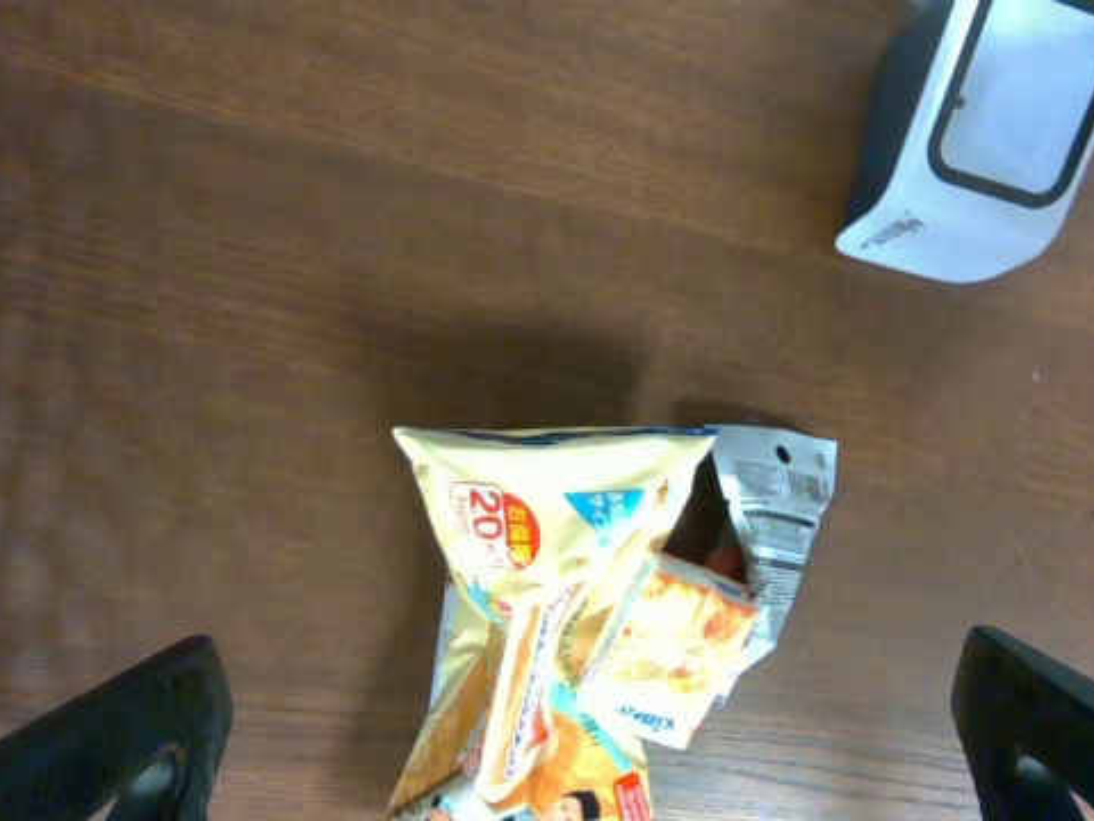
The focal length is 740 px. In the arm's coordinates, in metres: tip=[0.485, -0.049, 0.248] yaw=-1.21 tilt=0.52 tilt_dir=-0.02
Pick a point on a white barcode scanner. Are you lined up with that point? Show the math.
White barcode scanner: pixel (1001, 69)
Spot straight below the gripper: (489, 513)
Gap right in the image ≈ 0.213 m
Gap up in the image ≈ 0.188 m
Image right, in the arm's axes = (cos(yaw), sin(yaw)) = (cos(-1.21), sin(-1.21)) = (0.353, -0.936)
Image up, in the arm's axes = (-sin(yaw), cos(yaw)) = (0.936, 0.353)
Move = gap right × image right + gap up × image up = 0.213 × (0.353, -0.936) + 0.188 × (0.936, 0.353) = (0.251, -0.133) m
New position = tip + move = (0.485, -0.049) + (0.251, -0.133) = (0.736, -0.182) m
Length of the move = √(0.251² + (-0.133)²) = 0.284 m
Lined up (within 0.02 m)? 0.284 ≥ 0.02, so no
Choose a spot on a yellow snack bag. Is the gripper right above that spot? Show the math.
Yellow snack bag: pixel (678, 628)
Spot straight below the gripper: (489, 513)
Gap right in the image ≈ 0.079 m
Gap up in the image ≈ -0.050 m
Image right, in the arm's axes = (cos(yaw), sin(yaw)) = (cos(-1.21), sin(-1.21)) = (0.353, -0.936)
Image up, in the arm's axes = (-sin(yaw), cos(yaw)) = (0.936, 0.353)
Move = gap right × image right + gap up × image up = 0.079 × (0.353, -0.936) + (-0.050) × (0.936, 0.353) = (-0.019, -0.092) m
New position = tip + move = (0.485, -0.049) + (-0.019, -0.092) = (0.466, -0.141) m
Length of the move = √((-0.019)² + (-0.092)²) = 0.094 m
Lined up (within 0.02 m)? 0.094 ≥ 0.02, so no
